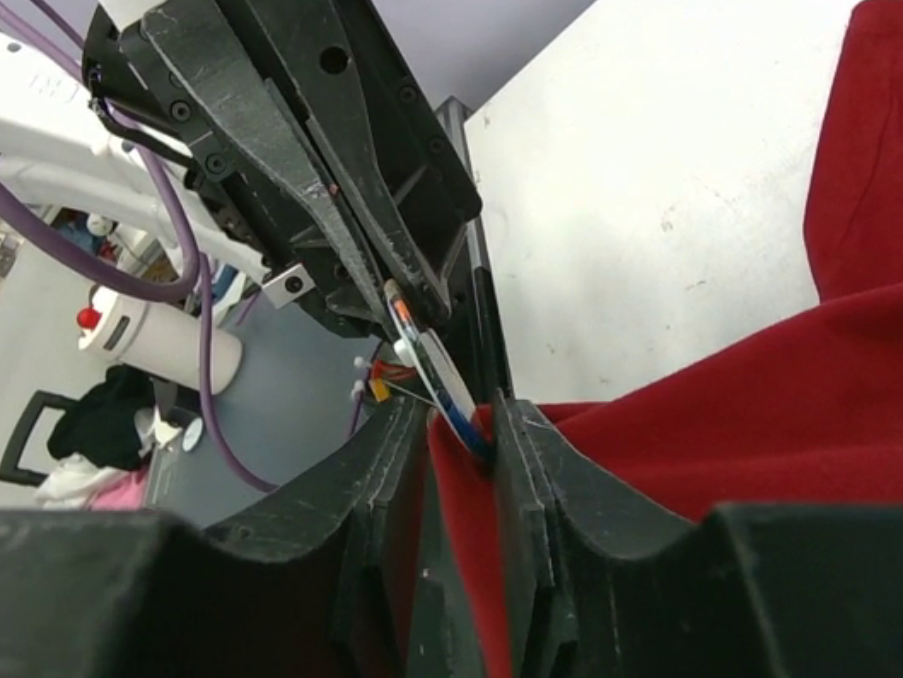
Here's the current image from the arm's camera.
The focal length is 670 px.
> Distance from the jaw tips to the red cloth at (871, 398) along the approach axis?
5.1 centimetres
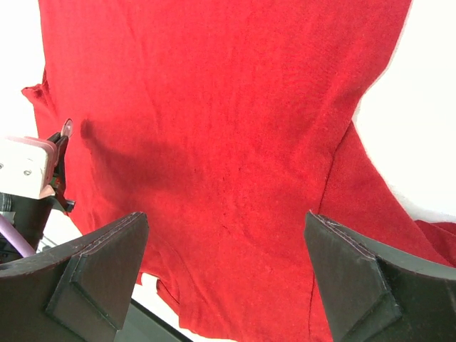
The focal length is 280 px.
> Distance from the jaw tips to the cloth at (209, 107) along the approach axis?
13.9 centimetres
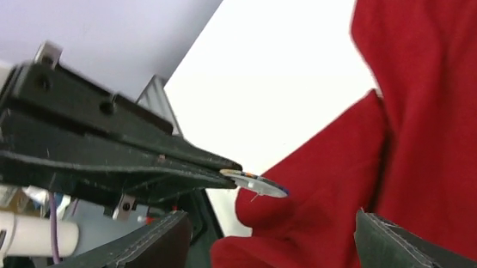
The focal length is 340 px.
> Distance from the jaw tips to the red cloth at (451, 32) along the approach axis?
21.4 centimetres
